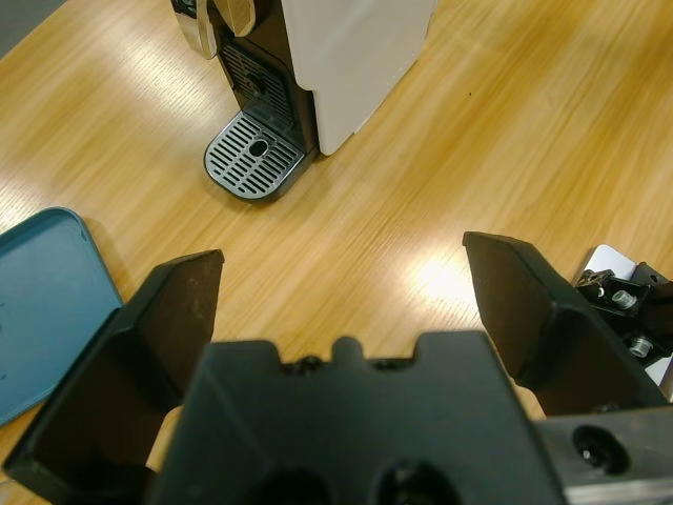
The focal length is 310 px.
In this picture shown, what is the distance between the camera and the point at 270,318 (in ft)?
0.973

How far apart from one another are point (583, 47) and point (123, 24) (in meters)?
0.562

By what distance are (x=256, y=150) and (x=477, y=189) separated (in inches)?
9.08

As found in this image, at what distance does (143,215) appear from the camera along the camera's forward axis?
31.8 centimetres

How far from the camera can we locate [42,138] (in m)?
0.337

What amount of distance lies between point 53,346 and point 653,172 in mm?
638

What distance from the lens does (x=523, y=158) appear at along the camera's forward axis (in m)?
0.336

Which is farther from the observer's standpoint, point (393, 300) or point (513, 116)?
point (513, 116)

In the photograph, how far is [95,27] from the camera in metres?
0.372

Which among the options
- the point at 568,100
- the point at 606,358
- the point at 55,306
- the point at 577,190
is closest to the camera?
the point at 606,358

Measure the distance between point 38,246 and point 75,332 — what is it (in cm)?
10.0

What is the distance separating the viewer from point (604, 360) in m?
0.065

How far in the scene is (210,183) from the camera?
1.071 feet

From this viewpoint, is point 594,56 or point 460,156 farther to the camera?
point 594,56

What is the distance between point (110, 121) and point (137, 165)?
2.65 inches

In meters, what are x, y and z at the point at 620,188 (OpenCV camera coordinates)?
(0.296, -0.090, 0.329)

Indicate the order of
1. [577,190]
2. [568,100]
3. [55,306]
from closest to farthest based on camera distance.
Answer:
[55,306] → [577,190] → [568,100]

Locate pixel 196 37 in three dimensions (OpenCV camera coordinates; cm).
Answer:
(-8.9, -14.3, 18.7)

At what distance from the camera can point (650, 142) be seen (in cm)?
34.1

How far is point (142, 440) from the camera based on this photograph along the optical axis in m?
0.077

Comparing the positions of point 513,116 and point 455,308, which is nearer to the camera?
point 455,308

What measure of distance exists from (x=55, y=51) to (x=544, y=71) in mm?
589

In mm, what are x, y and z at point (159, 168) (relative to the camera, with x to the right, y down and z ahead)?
(-194, -110, 329)
